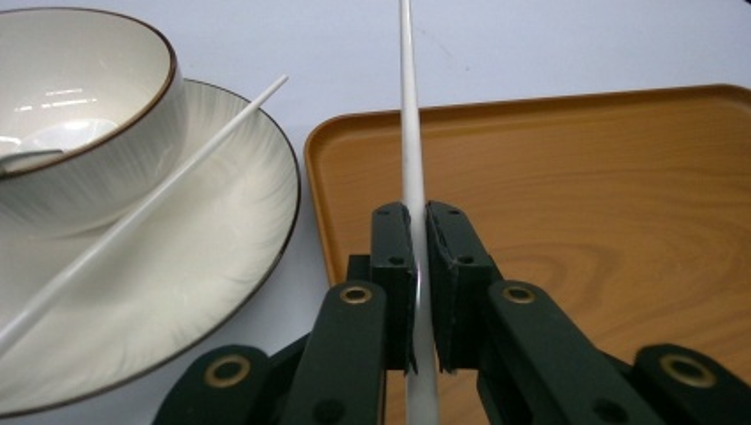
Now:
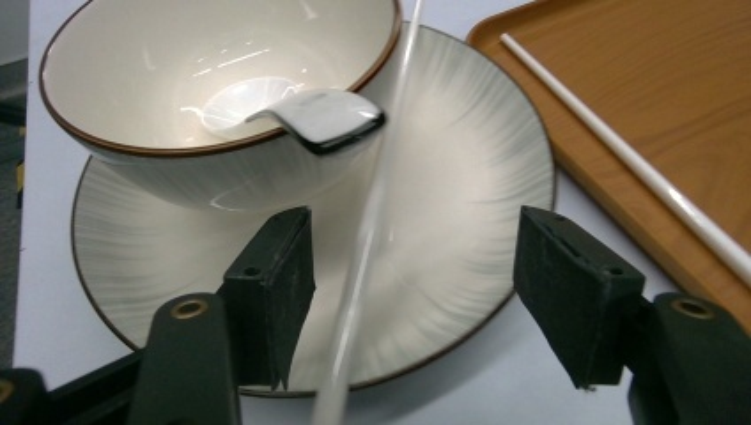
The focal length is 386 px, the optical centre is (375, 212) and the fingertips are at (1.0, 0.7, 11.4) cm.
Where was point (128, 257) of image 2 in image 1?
out of view
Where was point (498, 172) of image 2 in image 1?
[259, 255]
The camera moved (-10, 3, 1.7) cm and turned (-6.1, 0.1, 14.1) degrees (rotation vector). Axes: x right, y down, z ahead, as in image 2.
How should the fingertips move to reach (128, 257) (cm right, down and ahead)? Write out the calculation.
Match in image 1: out of view, so can't triangulate
Depth ≈ 14.2 cm
Right of the camera = (x - centre x) × depth / focal length = (128 - 375) × 14.2 / 386 = -9.1 cm
Down from the camera = (y - centre y) × depth / focal length = (257 - 212) × 14.2 / 386 = 1.7 cm
Offset = (right, down, depth) - fingertips = (-9.1, 1.7, 14.2) - (1.0, 0.7, 11.4) = (-10.1, 1.0, 2.8) cm
Between the fingers? no
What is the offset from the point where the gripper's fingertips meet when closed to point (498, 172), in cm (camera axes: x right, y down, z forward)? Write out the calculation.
Match in image 1: (259, 255)
Lens distortion: small
Corrected for the turn = (259, 255) rotated by (6.1, -0.1, -14.1) degrees = (268, 241)
Shift in x = 268 - 498 = -230 px
Pixels from centre = 268 - 375 = -107 px
Depth = (focal length × move right - pixels from centre × move ahead) / shift = (386 × (-10) - (-107) × 1.7) / (-230) = (-3860 - (-181.9)) / (-230) = -3678.1 / (-230) = 16.0 cm
Right of the camera = (x - centre x) × depth / focal length = (498 - 375) × 16.0 / 386 = 5.1 cm
Down from the camera = (y - centre y) × depth / focal length = (172 - 212) × 16.0 / 386 = -1.7 cm
Offset = (right, down, depth) - fingertips = (5.1, -1.7, 16.0) - (1.0, 0.7, 11.4) = (4.1, -2.4, 4.6) cm
Between the fingers? no
